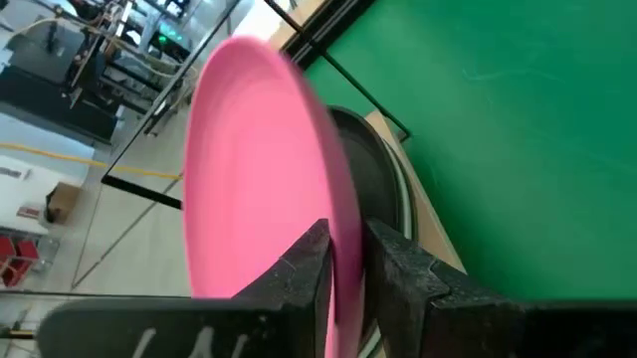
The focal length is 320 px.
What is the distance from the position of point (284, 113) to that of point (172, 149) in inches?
134.13

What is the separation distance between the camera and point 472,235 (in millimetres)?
219

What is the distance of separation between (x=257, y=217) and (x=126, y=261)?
341.7 cm

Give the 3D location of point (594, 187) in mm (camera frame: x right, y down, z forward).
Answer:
(157, 3, 183)

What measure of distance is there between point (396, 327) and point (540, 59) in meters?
0.24

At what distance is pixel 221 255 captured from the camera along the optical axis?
0.23 m

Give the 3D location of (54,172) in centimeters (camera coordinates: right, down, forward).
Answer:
(-425.2, -15.9, 508.3)

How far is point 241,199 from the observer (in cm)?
21.5

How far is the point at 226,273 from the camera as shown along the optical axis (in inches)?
8.62

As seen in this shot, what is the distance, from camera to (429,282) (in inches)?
2.48

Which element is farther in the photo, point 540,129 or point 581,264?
point 540,129

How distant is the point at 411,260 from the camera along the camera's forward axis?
73 millimetres

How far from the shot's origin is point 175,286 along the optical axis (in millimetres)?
2218

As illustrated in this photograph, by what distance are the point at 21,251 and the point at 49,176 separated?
50.03 inches

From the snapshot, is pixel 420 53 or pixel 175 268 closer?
pixel 420 53

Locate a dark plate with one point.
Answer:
(376,184)

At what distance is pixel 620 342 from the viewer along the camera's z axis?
0.04m

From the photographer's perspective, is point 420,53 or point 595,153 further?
point 420,53
